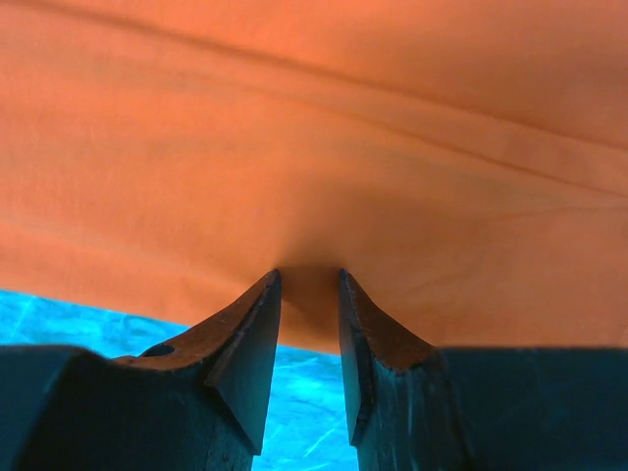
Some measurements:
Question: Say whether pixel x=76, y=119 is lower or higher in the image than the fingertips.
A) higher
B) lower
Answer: A)

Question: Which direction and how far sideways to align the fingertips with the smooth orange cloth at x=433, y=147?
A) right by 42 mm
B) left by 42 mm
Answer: A)

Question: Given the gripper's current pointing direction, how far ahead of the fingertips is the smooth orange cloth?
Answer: 21 mm

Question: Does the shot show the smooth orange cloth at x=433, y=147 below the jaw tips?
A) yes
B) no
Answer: B)

